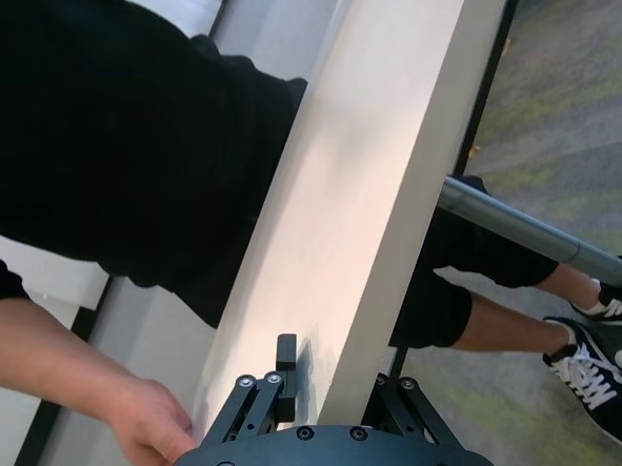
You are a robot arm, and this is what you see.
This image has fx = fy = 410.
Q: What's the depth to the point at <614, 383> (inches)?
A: 29.7
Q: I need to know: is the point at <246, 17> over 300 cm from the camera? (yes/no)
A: no
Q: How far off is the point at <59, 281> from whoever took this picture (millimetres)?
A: 1100
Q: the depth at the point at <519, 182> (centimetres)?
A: 125.3
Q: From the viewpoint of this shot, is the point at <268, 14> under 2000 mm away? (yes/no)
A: yes
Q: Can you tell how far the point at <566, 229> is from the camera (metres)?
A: 1.040
